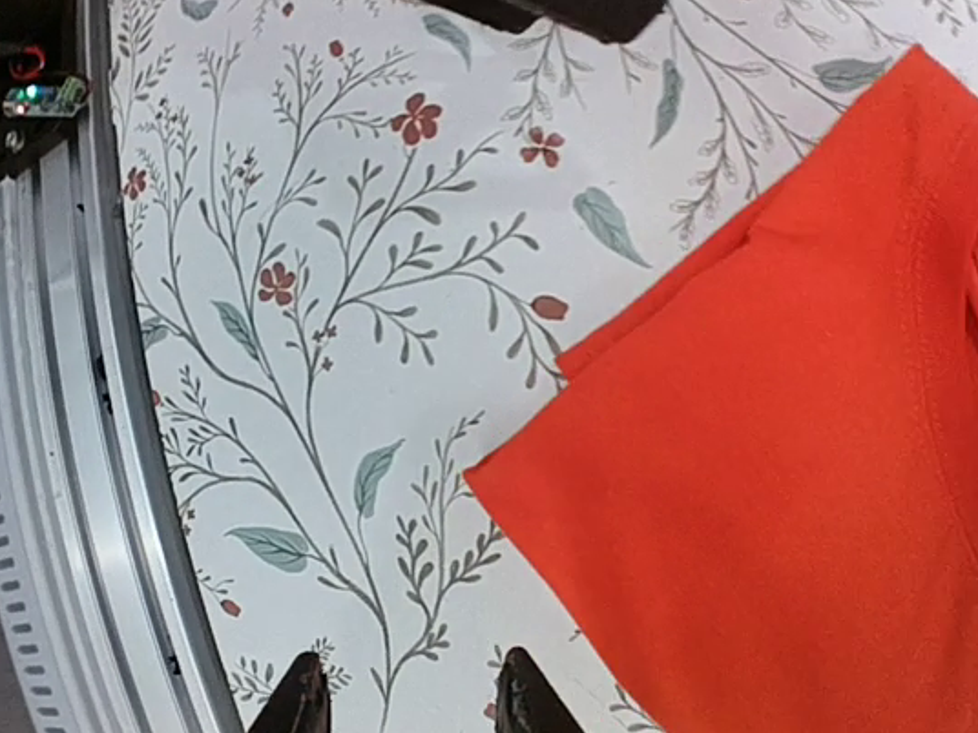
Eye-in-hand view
Operator: In this photo, with respect to the red shirt seen at 838,453, does the floral cover seen at 347,289 appear left or right?
Robot: Left.
Operator: In the photo, does the metal rail seen at 92,473 sit to the right or to the left of the fingertips?
Robot: Left.
Operator: When the red shirt seen at 838,453 is moved over to the floral cover seen at 347,289, does it end up farther from the camera or closer to it?
Robot: Farther.
Operator: From where the camera sits, is the metal rail seen at 92,473 farther or closer than the red shirt seen at 838,453?
Robot: Farther.
Operator: The metal rail seen at 92,473 stays where it is. Does the floral cover seen at 347,289 need to move up or down in the image to get there?
Robot: Down.
